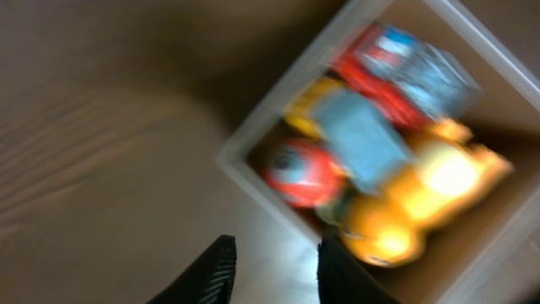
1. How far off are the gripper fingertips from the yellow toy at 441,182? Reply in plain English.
From the end effector fingertips to the yellow toy at 441,182 it is 0.181 m.
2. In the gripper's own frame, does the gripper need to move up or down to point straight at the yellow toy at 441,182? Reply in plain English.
To aim directly at the yellow toy at 441,182, the end effector must shift, in its own frame, down.
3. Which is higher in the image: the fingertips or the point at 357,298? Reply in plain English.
In the image, the fingertips appear higher than the point at 357,298.
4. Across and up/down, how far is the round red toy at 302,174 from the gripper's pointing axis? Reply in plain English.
To center the round red toy at 302,174 on the tool axis, the gripper moves 0.025 m right and 0.039 m down.
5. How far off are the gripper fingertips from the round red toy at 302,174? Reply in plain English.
From the end effector fingertips to the round red toy at 302,174 it is 0.126 m.
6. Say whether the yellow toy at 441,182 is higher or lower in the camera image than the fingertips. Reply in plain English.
In the camera image, the yellow toy at 441,182 appears higher than the fingertips.
